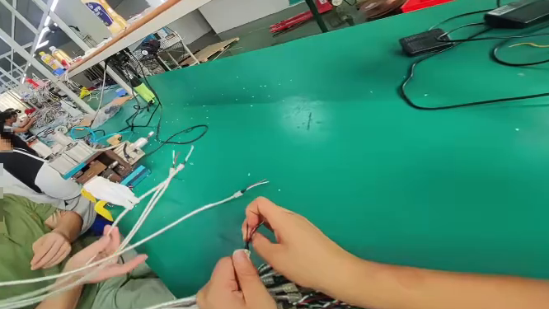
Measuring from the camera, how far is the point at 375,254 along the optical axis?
82.6 centimetres

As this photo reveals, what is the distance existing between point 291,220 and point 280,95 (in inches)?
21.06

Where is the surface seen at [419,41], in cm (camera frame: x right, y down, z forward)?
(31.5, -34.3, 68.7)

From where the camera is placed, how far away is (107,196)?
580 mm

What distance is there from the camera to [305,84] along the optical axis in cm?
78.4

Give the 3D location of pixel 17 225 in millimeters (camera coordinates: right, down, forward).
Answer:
(-690, 286, 609)

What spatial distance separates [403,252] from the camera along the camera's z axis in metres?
0.828

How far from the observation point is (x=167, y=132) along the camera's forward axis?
880mm

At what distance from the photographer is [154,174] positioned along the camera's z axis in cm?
69.5

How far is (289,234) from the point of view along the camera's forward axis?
341 mm

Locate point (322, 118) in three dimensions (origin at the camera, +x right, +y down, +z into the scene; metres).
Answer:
(0.101, -0.111, 0.656)

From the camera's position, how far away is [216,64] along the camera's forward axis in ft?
4.232

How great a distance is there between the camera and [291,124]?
656 millimetres
